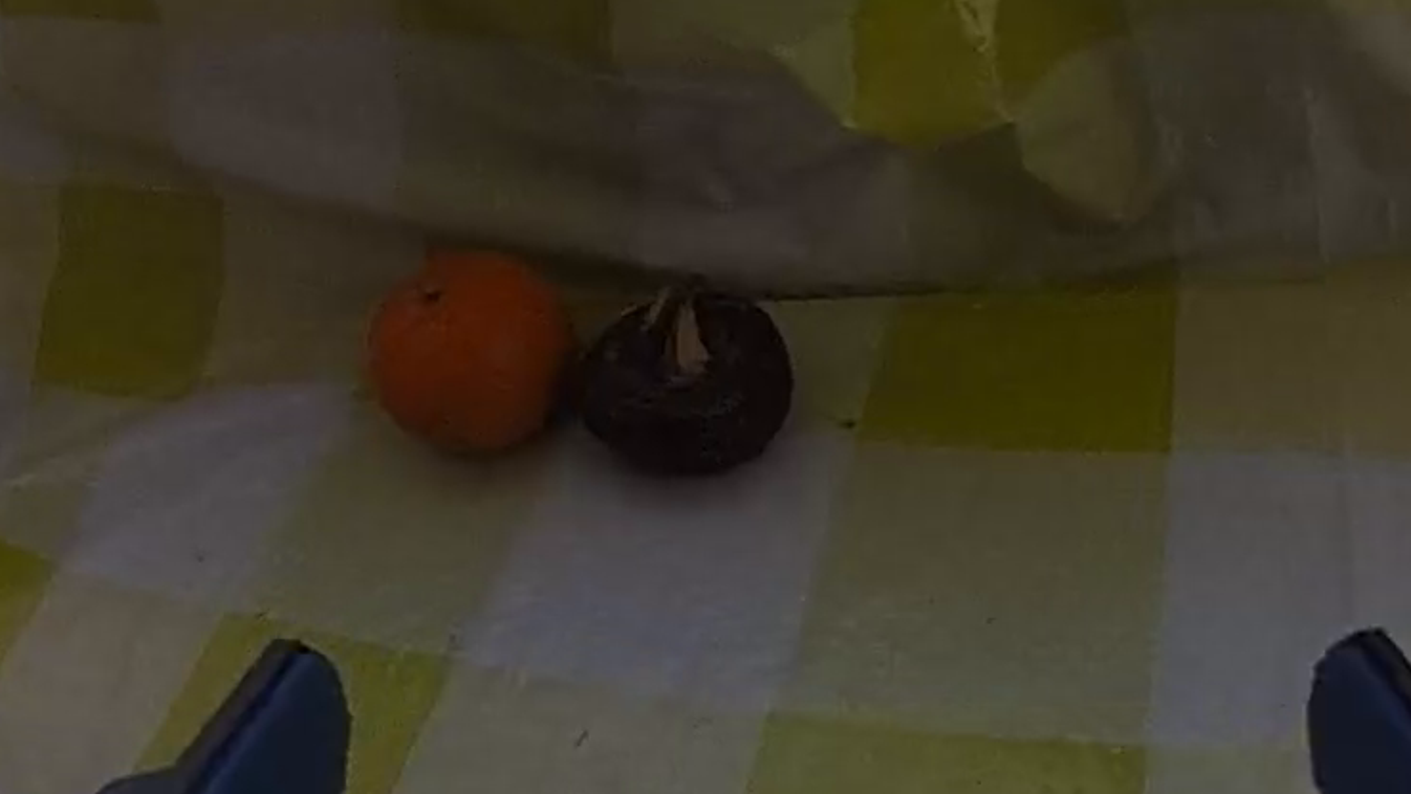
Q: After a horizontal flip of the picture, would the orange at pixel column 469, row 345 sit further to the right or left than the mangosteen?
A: Right.
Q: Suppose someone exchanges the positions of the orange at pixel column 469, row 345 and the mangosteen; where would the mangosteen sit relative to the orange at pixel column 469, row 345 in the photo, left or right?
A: Left.
